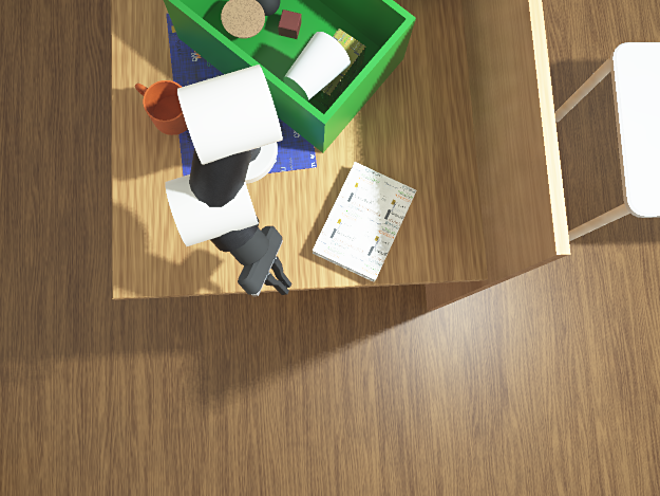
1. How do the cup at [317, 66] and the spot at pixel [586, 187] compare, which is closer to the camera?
Should be the cup at [317, 66].
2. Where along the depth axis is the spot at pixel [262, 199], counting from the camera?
Estimated at 135 centimetres.
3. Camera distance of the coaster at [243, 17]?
135 centimetres or so.
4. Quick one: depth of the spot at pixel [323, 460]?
About 196 centimetres.
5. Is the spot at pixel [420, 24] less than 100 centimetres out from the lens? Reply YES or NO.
NO.
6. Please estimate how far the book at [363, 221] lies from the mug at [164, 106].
The distance is about 46 centimetres.
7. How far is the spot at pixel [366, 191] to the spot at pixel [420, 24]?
Best guess: 38 centimetres.
